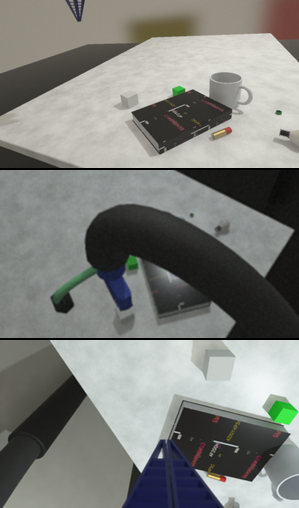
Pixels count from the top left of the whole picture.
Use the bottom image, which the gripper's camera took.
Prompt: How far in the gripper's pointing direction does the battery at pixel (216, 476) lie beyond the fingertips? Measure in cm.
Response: I'd say 24.6 centimeters.

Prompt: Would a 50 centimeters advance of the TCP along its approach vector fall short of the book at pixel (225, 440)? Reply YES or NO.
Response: NO

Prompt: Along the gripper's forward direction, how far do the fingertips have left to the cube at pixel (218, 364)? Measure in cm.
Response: 23.0 centimeters forward.

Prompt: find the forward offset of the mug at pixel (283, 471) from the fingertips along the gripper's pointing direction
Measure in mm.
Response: About 188 millimeters along the axis.

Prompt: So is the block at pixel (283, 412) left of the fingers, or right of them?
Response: My answer: right.

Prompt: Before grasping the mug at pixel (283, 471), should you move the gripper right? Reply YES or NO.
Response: YES

